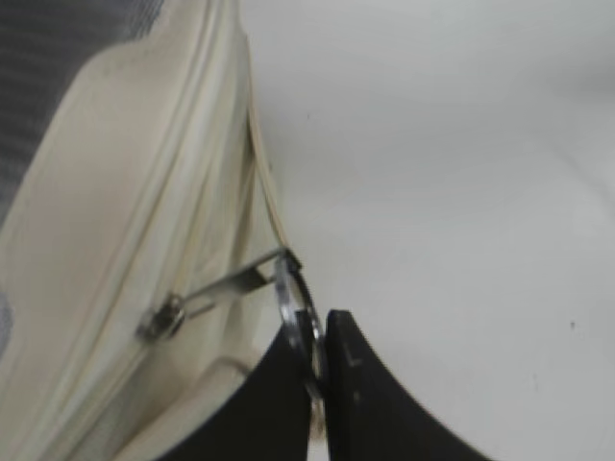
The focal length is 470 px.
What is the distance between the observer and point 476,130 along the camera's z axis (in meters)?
0.239

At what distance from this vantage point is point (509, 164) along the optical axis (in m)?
0.229

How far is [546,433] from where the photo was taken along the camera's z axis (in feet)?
0.583

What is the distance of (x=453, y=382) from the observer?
19.0 cm

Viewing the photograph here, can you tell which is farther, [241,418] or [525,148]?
[525,148]

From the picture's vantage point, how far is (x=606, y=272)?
20.0cm

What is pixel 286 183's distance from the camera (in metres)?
0.243

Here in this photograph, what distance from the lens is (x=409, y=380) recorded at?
0.193m

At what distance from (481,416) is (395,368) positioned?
3.6cm

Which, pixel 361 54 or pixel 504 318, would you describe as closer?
pixel 504 318

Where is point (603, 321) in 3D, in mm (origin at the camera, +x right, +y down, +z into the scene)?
(119, 43, 192)

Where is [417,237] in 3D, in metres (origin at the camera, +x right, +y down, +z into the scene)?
(0.051, 0.011, 0.219)

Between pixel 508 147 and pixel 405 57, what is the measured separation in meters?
0.078

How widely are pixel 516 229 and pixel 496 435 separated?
0.287 ft

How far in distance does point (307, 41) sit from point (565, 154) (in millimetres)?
153

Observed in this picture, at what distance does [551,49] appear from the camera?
9.95 inches

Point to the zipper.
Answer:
[164, 318]
